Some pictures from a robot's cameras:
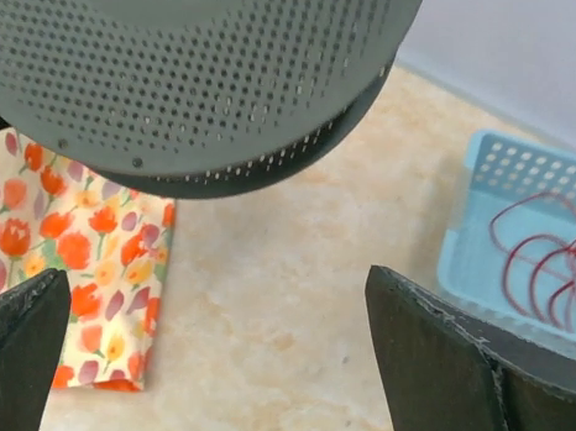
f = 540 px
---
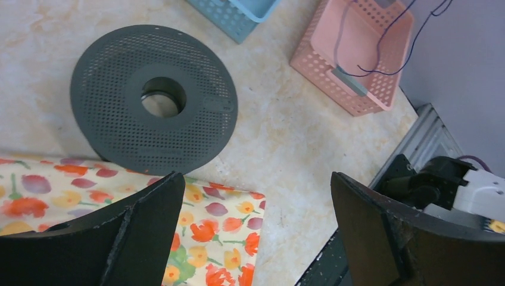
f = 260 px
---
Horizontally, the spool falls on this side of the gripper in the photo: left
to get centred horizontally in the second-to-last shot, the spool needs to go right.
